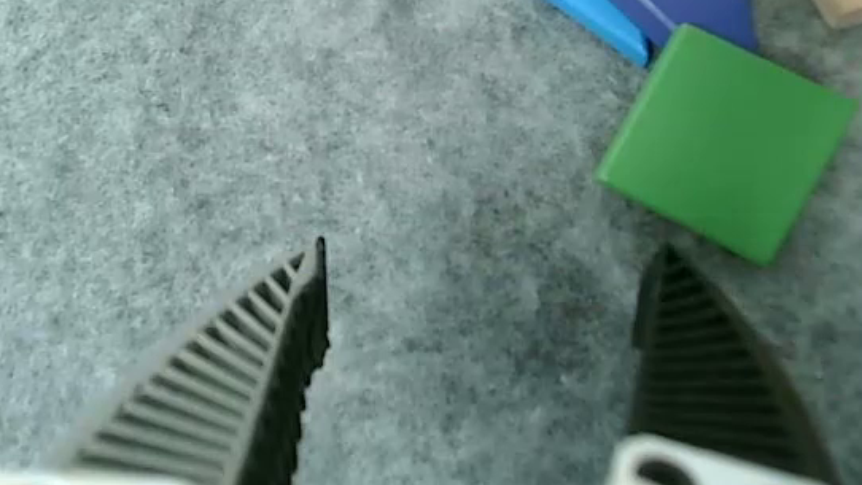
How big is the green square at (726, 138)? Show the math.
Physical size ≈ 3.1 cm
Edges: (683, 224), (767, 61)
Apparent size = √((767 − 683)² + (224 − 61)²) = 183 px
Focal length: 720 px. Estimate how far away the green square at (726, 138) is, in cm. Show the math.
Depth = focal length × physical size ÷ apparent size = 720 × 3.1 ÷ 183 = 12.2 cm
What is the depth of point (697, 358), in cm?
9.4
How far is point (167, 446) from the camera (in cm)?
8.1
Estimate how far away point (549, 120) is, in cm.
14.6
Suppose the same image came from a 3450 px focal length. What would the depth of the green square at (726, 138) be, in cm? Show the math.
Depth = focal length × physical size ÷ apparent size = 3450 × 3.1 ÷ 183 = 58.4 cm
